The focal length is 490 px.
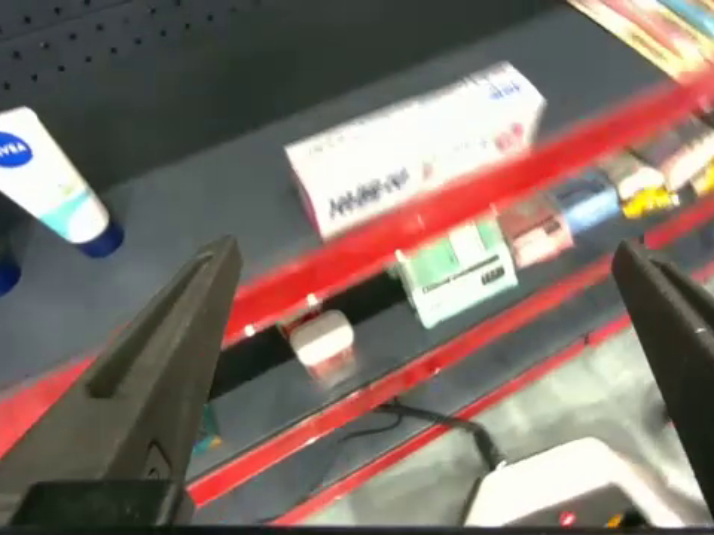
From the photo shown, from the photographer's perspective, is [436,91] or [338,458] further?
[338,458]

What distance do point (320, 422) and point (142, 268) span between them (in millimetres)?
429

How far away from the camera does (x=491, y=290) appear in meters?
0.76

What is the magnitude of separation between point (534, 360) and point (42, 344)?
102.8 centimetres

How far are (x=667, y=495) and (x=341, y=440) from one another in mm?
649

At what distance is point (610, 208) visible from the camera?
0.83 m

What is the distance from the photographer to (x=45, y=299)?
368 mm

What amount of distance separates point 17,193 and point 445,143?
27.3 centimetres

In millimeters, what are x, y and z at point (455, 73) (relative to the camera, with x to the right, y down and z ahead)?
(92, -180, 448)

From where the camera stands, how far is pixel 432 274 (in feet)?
2.40

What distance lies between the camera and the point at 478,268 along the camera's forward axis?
753 mm

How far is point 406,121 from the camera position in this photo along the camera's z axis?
1.120 feet

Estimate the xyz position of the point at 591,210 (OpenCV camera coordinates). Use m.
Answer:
(0.404, -0.099, 0.813)

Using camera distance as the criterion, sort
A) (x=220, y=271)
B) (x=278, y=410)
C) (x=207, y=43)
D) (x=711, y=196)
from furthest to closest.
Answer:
1. (x=711, y=196)
2. (x=278, y=410)
3. (x=207, y=43)
4. (x=220, y=271)

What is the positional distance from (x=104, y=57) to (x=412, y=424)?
2.875 feet

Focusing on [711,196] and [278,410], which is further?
[711,196]

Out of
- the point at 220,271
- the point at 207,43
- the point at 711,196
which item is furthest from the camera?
the point at 711,196

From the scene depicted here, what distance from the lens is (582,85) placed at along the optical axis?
16.67 inches

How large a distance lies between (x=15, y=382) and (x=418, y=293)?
1.652ft

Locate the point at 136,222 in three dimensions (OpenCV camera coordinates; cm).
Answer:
(-17.3, -3.5, 39.5)

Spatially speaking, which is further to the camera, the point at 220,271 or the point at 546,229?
the point at 546,229

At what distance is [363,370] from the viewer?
73.2cm

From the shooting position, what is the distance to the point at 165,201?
1.322 ft
